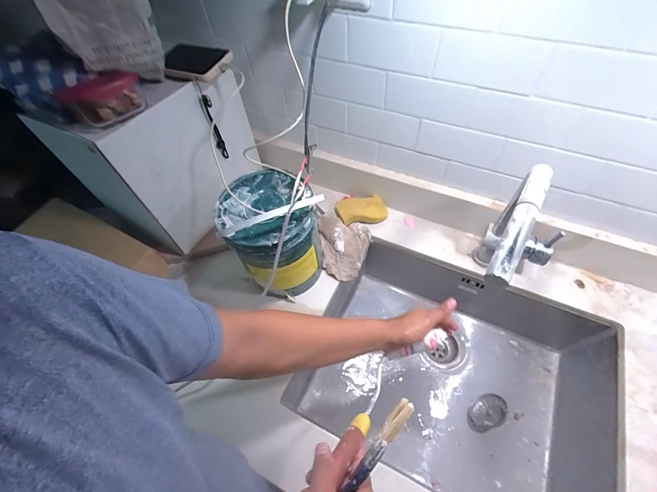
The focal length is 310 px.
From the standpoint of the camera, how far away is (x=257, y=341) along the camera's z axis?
40.0 centimetres

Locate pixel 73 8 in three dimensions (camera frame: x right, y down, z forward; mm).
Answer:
(-345, -322, 418)

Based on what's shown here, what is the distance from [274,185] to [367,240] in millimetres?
282

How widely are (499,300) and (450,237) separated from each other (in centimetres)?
18.7

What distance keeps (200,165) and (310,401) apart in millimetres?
602

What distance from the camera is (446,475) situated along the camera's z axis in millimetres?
654

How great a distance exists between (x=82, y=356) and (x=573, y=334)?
34.20 inches

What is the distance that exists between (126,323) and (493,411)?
0.77 metres

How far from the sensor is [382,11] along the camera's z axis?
1.562 ft

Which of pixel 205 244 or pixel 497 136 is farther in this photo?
pixel 205 244

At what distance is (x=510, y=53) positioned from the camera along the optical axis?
0.43 m

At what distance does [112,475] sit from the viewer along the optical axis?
0.19m

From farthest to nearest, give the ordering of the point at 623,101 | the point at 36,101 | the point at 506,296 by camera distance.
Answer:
the point at 506,296 > the point at 36,101 > the point at 623,101

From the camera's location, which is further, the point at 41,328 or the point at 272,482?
the point at 272,482

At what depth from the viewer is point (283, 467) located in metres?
0.51

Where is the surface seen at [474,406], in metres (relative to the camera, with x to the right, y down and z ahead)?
(0.343, 0.377, 0.722)

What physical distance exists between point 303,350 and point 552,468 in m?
0.63

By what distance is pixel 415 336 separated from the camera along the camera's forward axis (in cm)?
49.0

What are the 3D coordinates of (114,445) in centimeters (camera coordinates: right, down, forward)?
(-13.7, 12.8, 19.8)

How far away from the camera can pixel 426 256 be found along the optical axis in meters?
0.71

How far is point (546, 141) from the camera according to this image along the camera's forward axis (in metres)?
0.51

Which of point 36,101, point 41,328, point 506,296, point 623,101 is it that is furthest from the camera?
point 506,296

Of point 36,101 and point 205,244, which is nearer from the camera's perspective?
point 36,101
